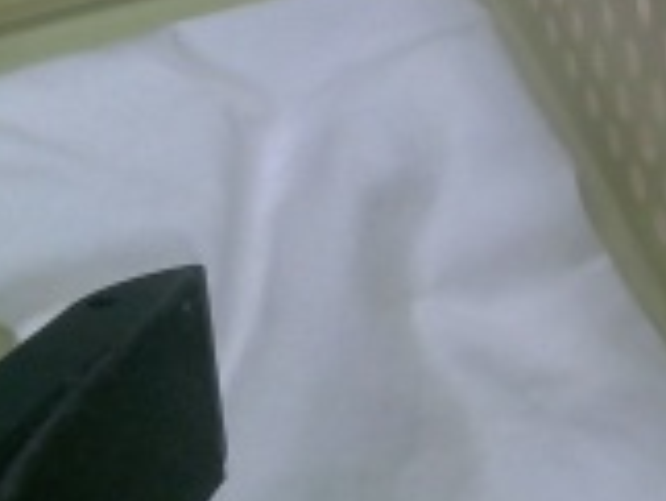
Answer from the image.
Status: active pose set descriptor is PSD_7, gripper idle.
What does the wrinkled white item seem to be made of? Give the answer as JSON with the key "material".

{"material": "fabric"}

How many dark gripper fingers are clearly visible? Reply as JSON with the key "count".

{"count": 1}

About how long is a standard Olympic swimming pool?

A standard Olympic swimming pool is 50 metres long.

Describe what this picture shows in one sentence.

A wrinkled white cloth lies inside a pale yellowish basket with a perforated side, with a dark gripper finger at the lower left.

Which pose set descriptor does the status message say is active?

The active pose set descriptor is PSD_7.

How far away does the cloth at (353, 349) sit from the point where this was shot?

8.3 in, roughly.

